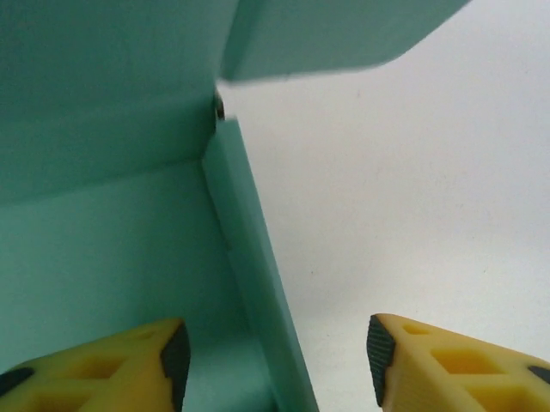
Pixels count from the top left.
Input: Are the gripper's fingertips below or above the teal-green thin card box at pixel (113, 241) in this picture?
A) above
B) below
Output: B
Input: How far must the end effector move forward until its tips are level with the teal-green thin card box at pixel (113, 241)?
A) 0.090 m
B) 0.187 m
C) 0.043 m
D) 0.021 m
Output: D
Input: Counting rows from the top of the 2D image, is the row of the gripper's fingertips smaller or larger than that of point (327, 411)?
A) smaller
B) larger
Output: A
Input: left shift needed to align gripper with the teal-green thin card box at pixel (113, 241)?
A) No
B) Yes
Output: B
